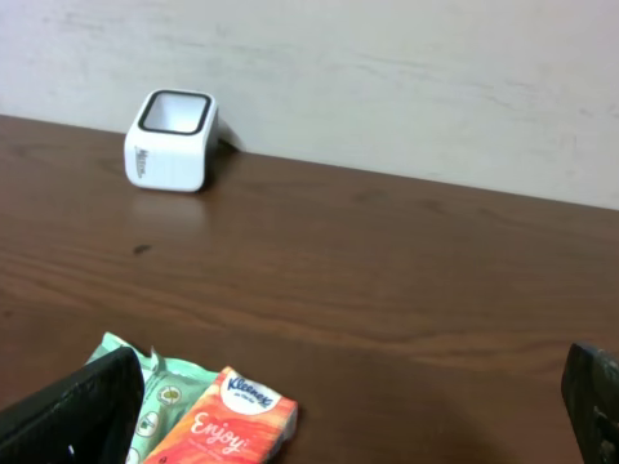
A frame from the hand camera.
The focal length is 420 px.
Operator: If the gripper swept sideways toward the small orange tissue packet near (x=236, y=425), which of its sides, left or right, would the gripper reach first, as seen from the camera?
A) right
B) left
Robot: A)
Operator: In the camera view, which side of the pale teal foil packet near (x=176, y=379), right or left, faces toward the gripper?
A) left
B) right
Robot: B)
